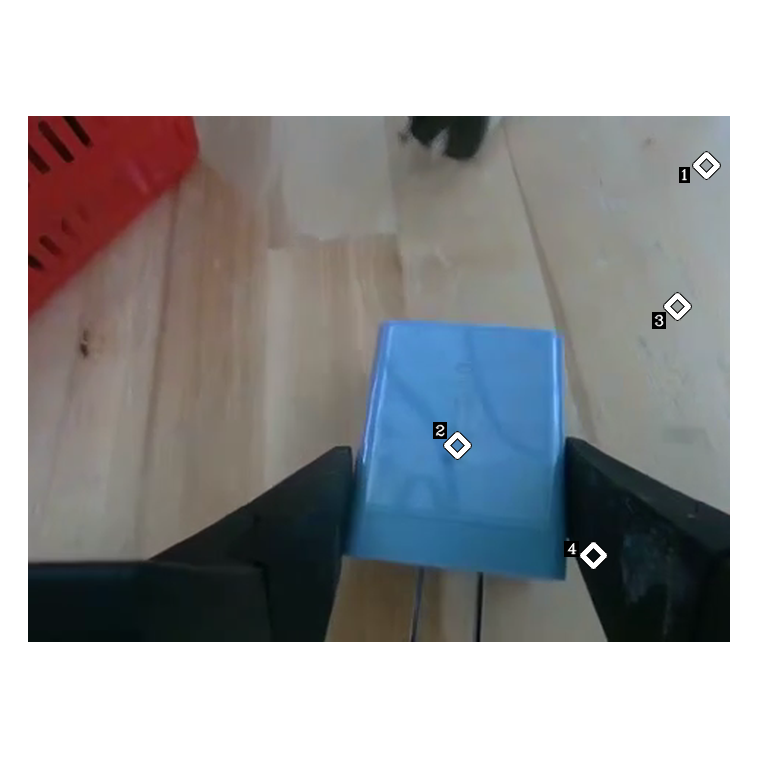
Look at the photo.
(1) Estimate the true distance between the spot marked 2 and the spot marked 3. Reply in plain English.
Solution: Around 89 millimeters.
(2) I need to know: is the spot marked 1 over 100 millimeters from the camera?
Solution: yes
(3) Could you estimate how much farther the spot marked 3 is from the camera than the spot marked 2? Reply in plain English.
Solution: Estimated 36 millimeters.
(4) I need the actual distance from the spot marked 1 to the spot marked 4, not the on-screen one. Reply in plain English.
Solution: 147 millimeters or so.
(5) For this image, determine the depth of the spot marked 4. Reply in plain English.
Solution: The camera is 84 millimeters from the spot marked 4.
